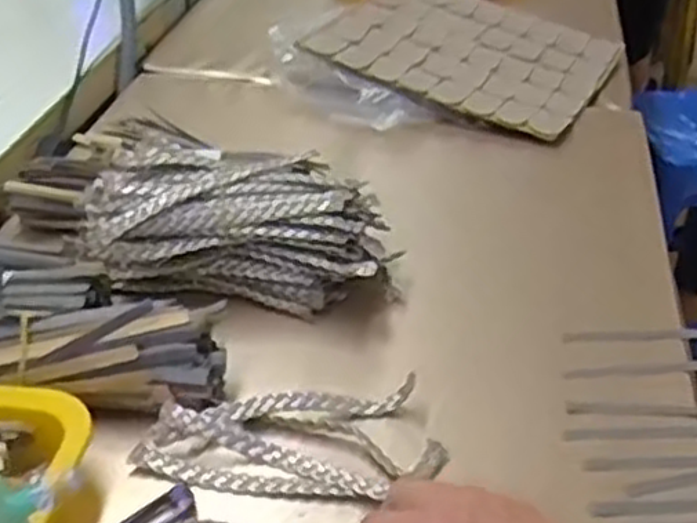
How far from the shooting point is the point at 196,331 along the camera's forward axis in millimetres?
540

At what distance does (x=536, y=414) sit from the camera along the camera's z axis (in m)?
0.540

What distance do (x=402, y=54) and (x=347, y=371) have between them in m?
0.441

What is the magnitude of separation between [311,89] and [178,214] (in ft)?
1.084

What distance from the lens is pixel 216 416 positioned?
0.530 metres

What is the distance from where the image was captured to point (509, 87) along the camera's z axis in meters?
0.895

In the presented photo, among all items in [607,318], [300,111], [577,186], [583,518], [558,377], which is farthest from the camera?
[300,111]

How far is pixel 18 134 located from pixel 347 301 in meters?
0.341

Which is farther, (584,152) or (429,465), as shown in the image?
(584,152)

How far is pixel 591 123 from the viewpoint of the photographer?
847mm

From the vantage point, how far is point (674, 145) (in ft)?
4.700

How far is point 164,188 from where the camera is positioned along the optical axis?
0.608m

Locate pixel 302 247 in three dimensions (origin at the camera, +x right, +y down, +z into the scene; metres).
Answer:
(-0.030, -0.009, 0.605)

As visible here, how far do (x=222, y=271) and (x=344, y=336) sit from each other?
97mm

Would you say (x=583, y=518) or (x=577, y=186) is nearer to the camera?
(x=583, y=518)

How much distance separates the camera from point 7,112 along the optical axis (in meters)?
0.808

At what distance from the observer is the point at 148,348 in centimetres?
53.2

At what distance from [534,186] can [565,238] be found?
6.0 centimetres

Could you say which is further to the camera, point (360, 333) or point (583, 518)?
point (360, 333)

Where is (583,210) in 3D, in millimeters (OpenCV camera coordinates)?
(204, -45, 775)

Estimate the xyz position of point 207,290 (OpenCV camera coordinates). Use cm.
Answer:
(-9.9, 2.1, 63.7)

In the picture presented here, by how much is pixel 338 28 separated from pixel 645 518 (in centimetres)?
61.5

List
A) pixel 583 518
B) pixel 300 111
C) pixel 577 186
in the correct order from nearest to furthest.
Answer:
pixel 583 518 < pixel 577 186 < pixel 300 111
